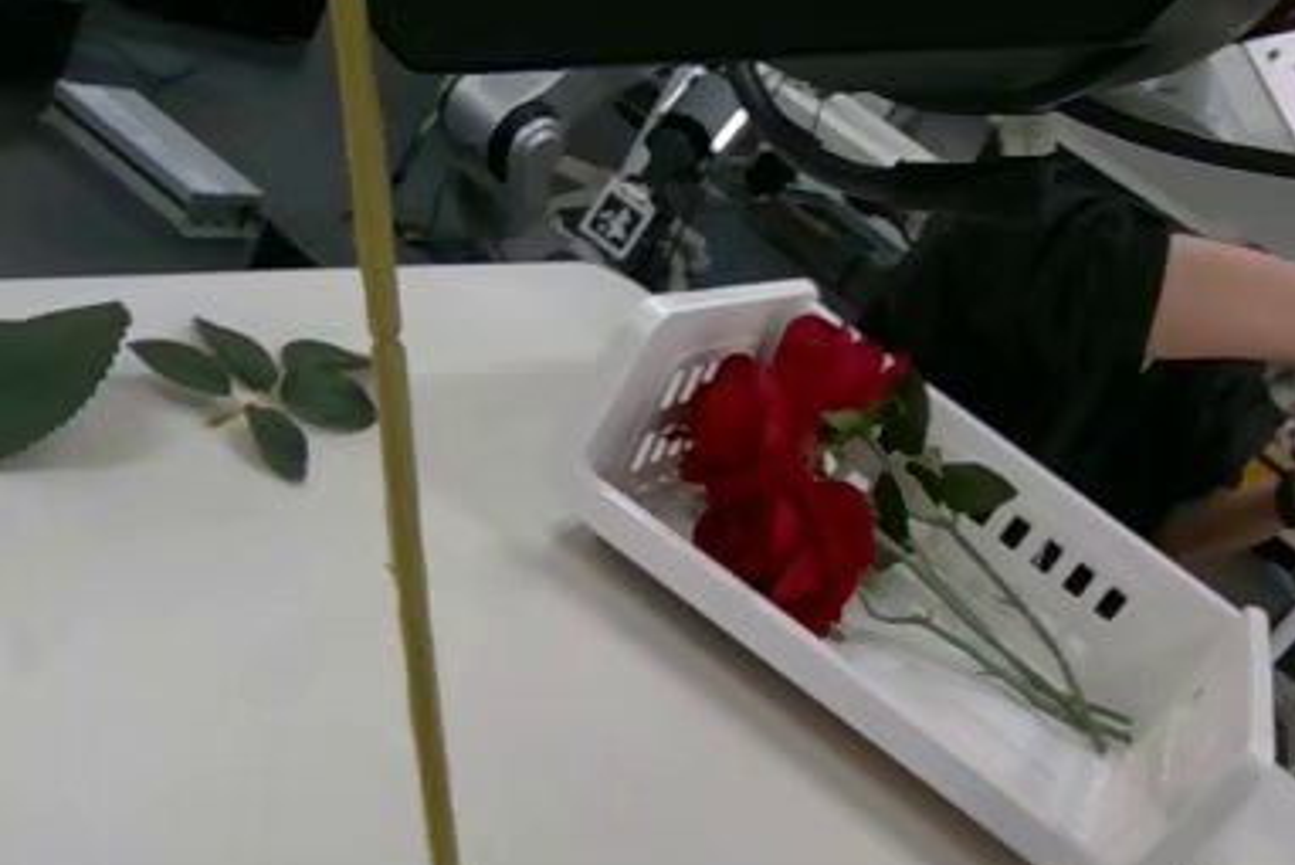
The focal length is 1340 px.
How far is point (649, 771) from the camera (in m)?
0.54
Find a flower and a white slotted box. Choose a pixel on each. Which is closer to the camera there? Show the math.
Flower: pixel (811, 554), depth ≈ 64.7 cm
White slotted box: pixel (1154, 642), depth ≈ 82.0 cm
Comparison: 64.7 < 82.0
Closer to the camera: flower
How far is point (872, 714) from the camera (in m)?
0.62
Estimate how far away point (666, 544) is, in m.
0.63
